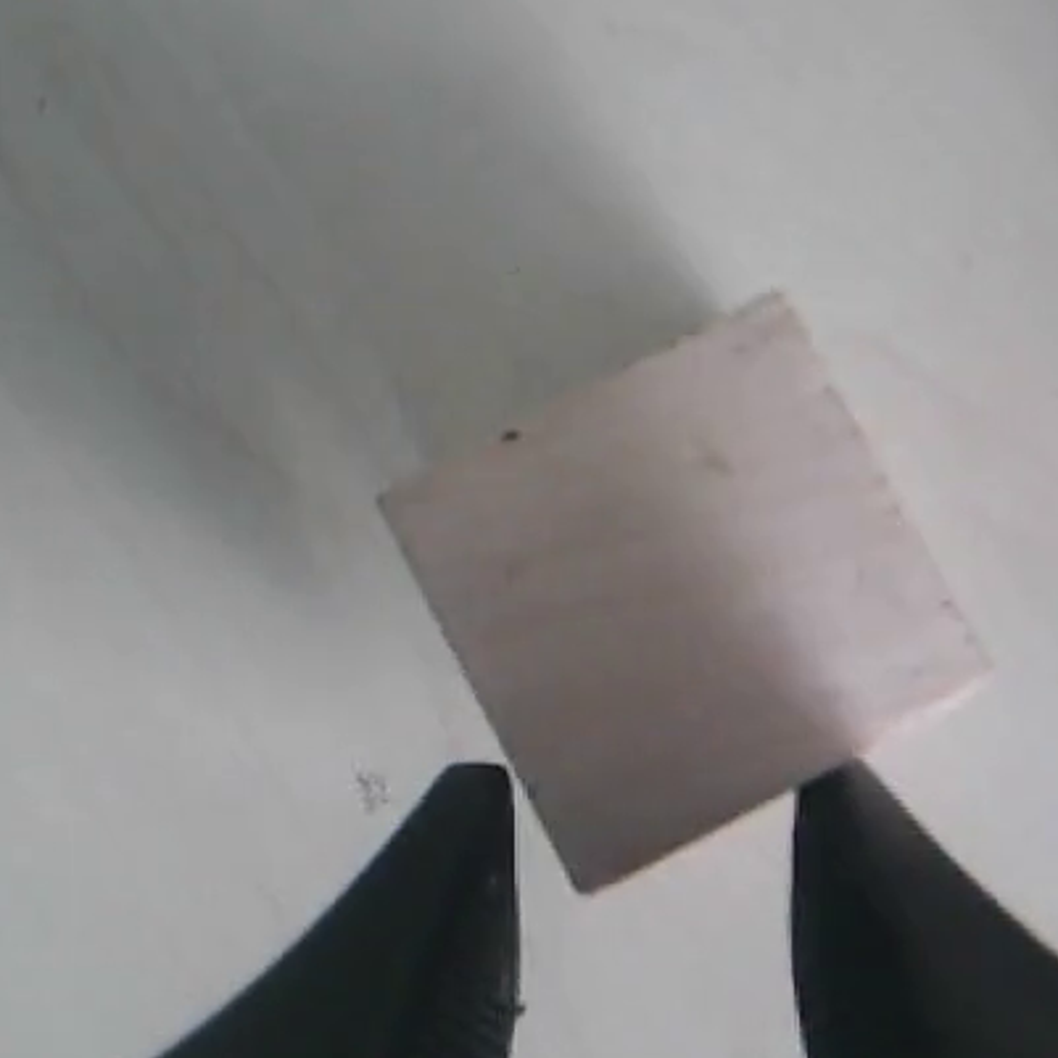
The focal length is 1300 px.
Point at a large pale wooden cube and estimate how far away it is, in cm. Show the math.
Position in the image: (687, 597)
Opposite edges: (478, 698), (888, 485)
Size in pixels = sqrt((888 - 478)^2 + (698 - 485)^2) = 462 px
Real size: about 4.0 cm
Depth = focal length * real size / size in pixels = 1300 * 4.0 / 462 = 11.3 cm
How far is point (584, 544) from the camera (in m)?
0.113
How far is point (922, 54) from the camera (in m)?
0.156
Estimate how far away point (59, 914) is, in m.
0.156
